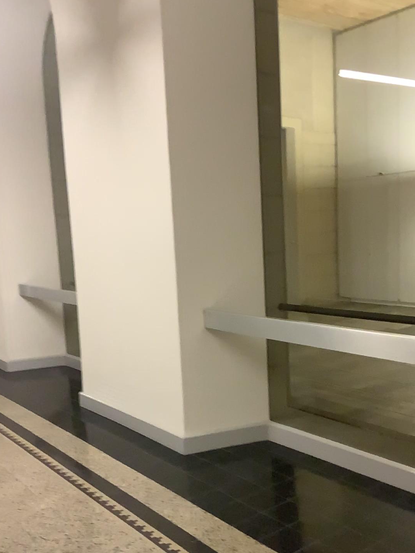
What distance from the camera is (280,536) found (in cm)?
289

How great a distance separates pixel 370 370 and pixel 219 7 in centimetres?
263

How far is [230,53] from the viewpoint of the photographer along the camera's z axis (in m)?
4.03

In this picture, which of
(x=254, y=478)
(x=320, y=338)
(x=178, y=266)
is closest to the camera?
(x=320, y=338)

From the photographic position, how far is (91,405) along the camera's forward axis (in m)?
4.98

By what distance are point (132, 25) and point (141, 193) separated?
3.58 feet

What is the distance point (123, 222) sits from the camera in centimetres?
462

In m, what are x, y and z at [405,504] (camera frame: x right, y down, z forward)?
(1.03, 1.19, 3.13)

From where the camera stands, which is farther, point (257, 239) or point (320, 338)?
point (257, 239)

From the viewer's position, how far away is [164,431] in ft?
14.1

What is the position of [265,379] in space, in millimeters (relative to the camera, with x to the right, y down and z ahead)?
(412, 727, 4314)

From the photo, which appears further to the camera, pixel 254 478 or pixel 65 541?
pixel 254 478

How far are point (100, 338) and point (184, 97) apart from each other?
2.01 m

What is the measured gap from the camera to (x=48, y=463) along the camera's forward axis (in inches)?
157

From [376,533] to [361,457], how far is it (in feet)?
2.37

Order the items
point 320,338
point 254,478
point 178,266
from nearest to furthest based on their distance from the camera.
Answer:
point 320,338
point 254,478
point 178,266

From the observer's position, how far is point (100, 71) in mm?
4627

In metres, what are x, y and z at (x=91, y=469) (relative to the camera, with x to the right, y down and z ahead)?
(-0.73, 1.21, 3.84)

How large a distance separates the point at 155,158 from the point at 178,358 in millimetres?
1319

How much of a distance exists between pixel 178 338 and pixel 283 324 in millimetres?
888

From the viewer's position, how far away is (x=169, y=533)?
2.99m

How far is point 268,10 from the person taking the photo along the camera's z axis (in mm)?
4134
